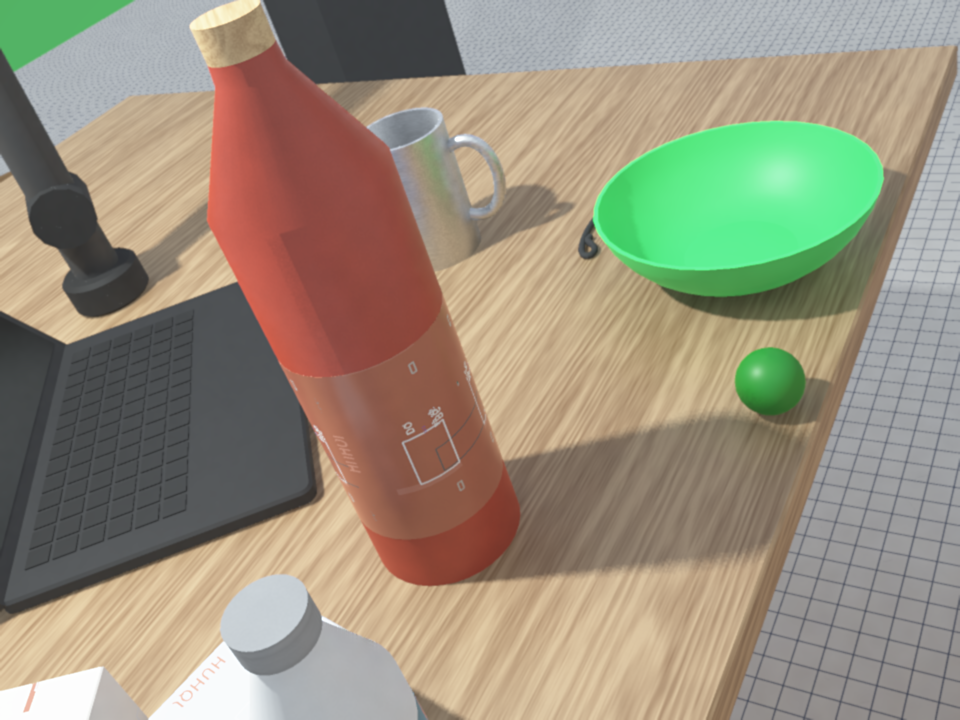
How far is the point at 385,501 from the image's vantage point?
49.7 cm

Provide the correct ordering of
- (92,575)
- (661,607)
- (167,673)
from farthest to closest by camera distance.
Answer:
(92,575) → (167,673) → (661,607)

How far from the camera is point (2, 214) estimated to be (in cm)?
120.6

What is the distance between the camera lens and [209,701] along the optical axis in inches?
16.81

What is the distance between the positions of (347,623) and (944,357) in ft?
4.458

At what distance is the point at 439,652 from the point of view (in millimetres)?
500

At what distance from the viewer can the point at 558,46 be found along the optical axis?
3.173 meters

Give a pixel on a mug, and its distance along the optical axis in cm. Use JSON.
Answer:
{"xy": [439, 182], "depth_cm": 76.2}

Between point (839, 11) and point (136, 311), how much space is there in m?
2.509

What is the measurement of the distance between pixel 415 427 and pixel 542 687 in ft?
0.461

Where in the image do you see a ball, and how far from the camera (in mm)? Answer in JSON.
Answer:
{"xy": [770, 381], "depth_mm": 541}

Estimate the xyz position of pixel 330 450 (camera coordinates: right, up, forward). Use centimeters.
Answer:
(-7.6, -4.6, 49.1)

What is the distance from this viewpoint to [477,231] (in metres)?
0.815

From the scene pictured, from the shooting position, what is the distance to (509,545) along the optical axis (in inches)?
21.42

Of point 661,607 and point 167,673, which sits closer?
point 661,607

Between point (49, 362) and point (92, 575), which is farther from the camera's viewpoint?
point (49, 362)

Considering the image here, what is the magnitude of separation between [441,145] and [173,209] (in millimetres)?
438

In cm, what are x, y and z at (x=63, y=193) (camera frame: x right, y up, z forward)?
(-36.5, 14.6, 84.2)

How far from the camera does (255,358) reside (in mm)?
752
